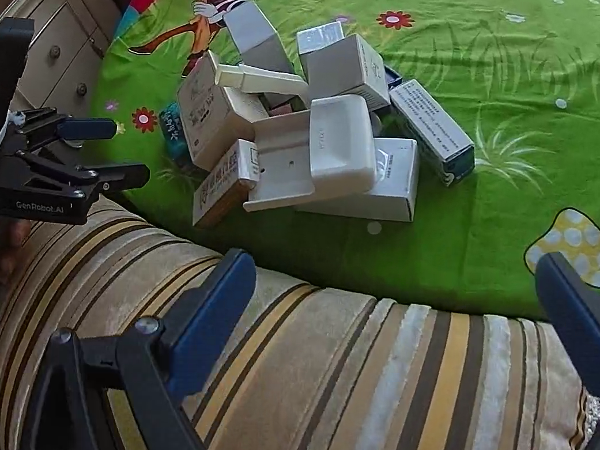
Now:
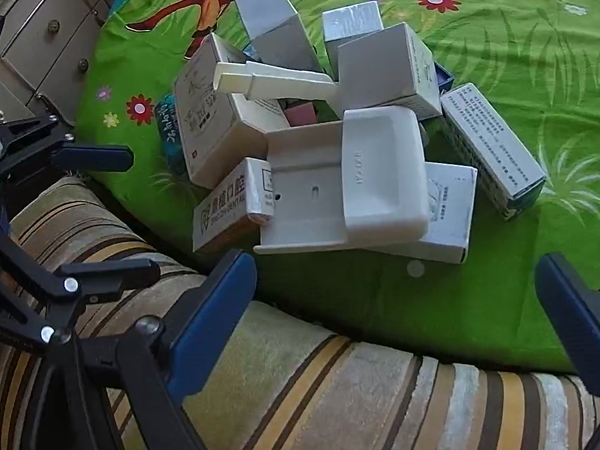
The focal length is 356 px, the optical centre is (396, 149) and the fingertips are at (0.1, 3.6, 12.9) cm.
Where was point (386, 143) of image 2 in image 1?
[342, 120]
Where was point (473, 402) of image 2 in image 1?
[422, 324]
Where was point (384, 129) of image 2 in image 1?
[341, 110]
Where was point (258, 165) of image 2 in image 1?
[247, 144]
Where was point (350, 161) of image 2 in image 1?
[315, 133]
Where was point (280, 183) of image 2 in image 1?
[265, 160]
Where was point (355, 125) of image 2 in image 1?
[320, 109]
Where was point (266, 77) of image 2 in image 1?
[254, 75]
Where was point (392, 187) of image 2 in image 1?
[346, 150]
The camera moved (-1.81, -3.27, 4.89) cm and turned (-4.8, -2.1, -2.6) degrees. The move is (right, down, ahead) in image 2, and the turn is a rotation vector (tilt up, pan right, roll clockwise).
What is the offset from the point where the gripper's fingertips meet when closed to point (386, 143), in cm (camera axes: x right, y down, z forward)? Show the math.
Match in image 1: (342, 120)
Lens distortion: small
Without the rotation = (342, 120) rotated by (4.8, 2.1, 2.6) degrees = (357, 88)
Shift in y = 88 - 143 = -55 px
Pixels from centre = 88 - 149 = -61 px
Depth = (focal length · move down - pixels from centre · move ahead) / shift = (356 · (-3.27) - (-61) · 4.89) / (-55) = (-1164.12 - (-298.29)) / (-55) = -865.83 / (-55) = 15.7 cm
Right of the camera = (x - centre x) · depth / focal length = (386 - 396) · 15.7 / 356 = -0.4 cm
Down from the camera = (y - centre y) · depth / focal length = (143 - 149) · 15.7 / 356 = -0.3 cm
Offset = (right, down, depth) - fingertips = (-0.4, -0.3, 15.7) - (0.1, 3.6, 12.9) = (-0.5, -3.9, 2.8) cm
Would the fingertips close on that exact spot? no
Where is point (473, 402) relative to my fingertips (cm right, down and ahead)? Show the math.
Match in image 1: (422, 324)
Lens distortion: too large to triangulate
Depth ≈ 11.9 cm
Right of the camera ≈ 3.2 cm
Down from the camera ≈ 10.6 cm
Offset = (right, down, depth) - fingertips = (3.2, 10.6, 11.9) - (0.1, 3.6, 12.9) = (3.1, 7.0, -1.0) cm
Would the fingertips close on that exact spot? no
